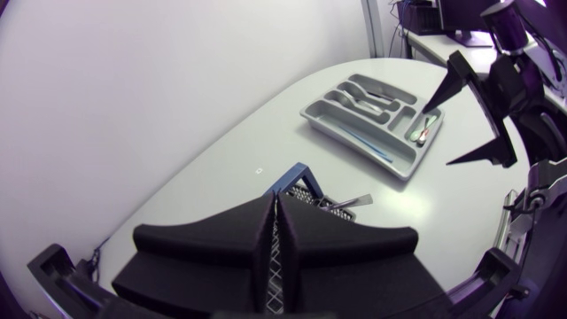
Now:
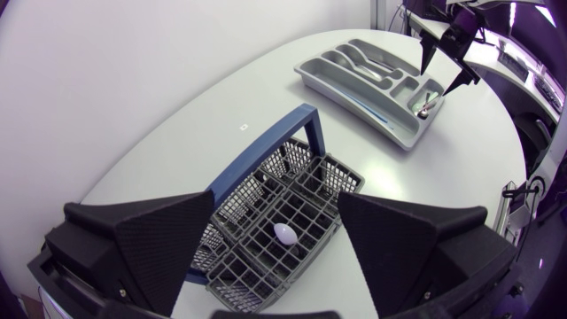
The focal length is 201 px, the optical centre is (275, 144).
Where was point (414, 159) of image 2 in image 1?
[411, 187]
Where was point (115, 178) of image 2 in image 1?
[143, 217]
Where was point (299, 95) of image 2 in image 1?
[307, 137]
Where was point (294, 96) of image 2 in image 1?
[302, 138]
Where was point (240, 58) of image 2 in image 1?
[251, 103]
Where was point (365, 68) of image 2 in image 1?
[365, 103]
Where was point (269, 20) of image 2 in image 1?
[274, 64]
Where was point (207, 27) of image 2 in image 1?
[218, 78]
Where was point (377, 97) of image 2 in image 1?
[376, 131]
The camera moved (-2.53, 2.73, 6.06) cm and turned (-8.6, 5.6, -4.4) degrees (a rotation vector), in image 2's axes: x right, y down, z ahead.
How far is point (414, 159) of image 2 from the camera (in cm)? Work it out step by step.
Same point in image 1: (411, 187)
Lens distortion: too large to triangulate
Estimated depth: about 34.0 cm
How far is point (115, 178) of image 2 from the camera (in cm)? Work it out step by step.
Same point in image 1: (143, 217)
Lens distortion: too large to triangulate
Estimated depth: about 49.4 cm
